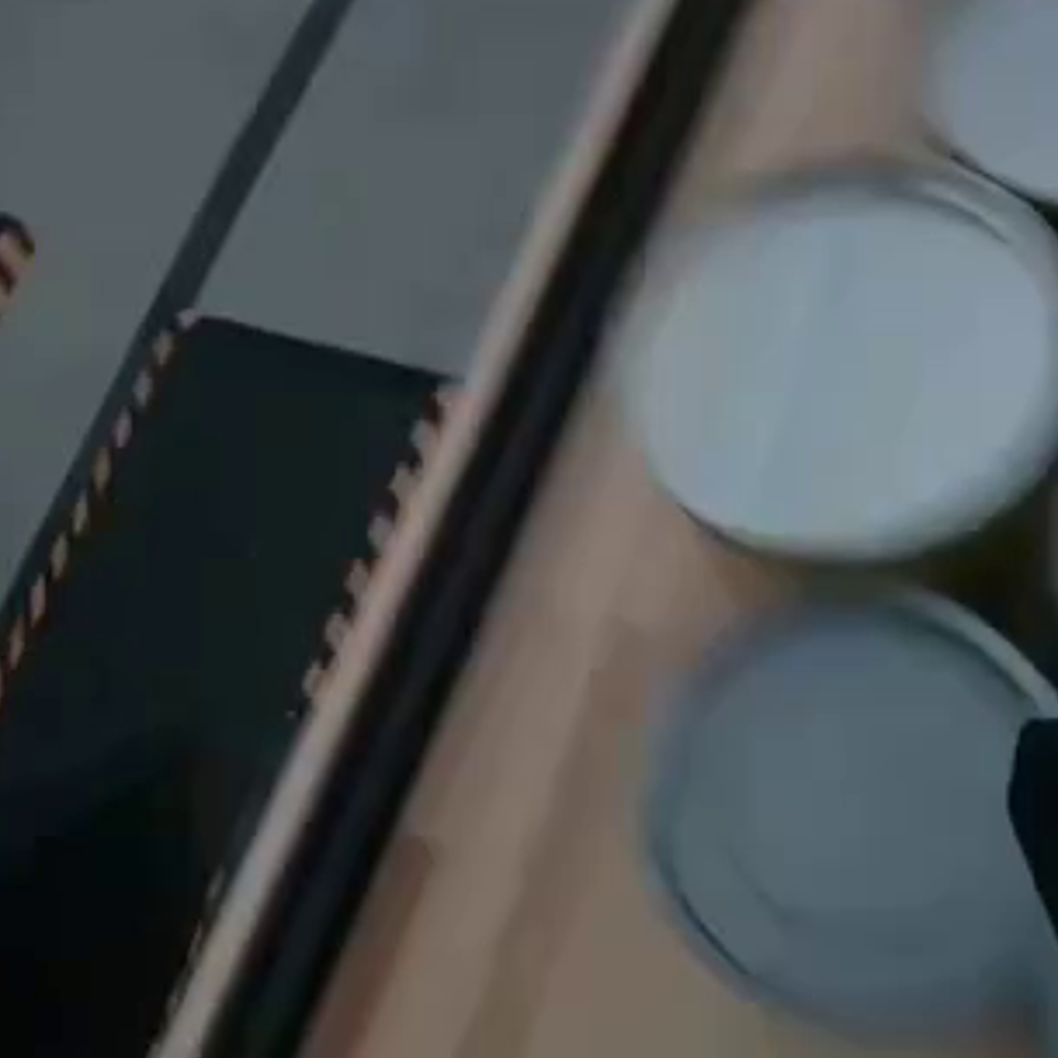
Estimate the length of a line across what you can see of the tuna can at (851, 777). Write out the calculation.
Real span ≈ 6.0 cm
Endpoints: (827, 1023), (869, 602)
Span in the image = √((869 - 827)² + (1023 - 602)²) = 423 px
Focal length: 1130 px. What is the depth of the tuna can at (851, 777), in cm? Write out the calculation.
Distance from the camera = focal length × real span / span in the image = 1130 × 6.0 / 423 = 16.0 cm
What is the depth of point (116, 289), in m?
1.476
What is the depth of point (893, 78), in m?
0.337
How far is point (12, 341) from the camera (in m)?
1.503
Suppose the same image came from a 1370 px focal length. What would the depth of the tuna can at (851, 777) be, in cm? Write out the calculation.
Distance from the camera = focal length × real span / span in the image = 1370 × 6.0 / 423 = 19.4 cm
